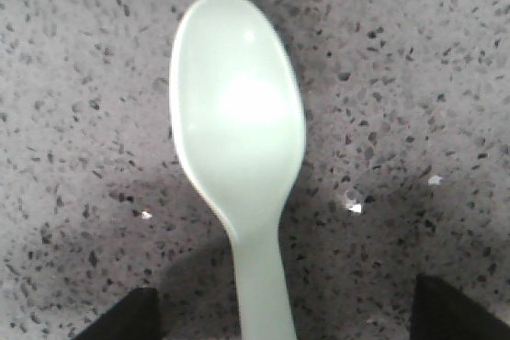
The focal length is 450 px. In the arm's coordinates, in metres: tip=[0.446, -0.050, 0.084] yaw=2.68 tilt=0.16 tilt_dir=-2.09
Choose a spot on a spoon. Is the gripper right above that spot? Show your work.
Spoon: at (235, 104)
Where the gripper would land: (282, 300)
Offset right in the image ≈ -0.012 m
Offset up in the image ≈ 0.054 m
Image right, in the arm's axes = (cos(yaw), sin(yaw)) = (cos(2.68), sin(2.68)) = (-0.895, 0.445)
Image up, in the arm's axes = (-sin(yaw), cos(yaw)) = (-0.445, -0.895)
Move = offset right · image right + offset up · image up = -0.012 · (-0.895, 0.445) + 0.054 · (-0.445, -0.895) = (-0.013, -0.054) m
New position = tip + move = (0.446, -0.050) + (-0.013, -0.054) = (0.433, -0.104) m
Distance to move = √((-0.013)² + (-0.054)²) = 0.056 m
Lined up (within 0.02 m)? 0.056 ≥ 0.02, so no
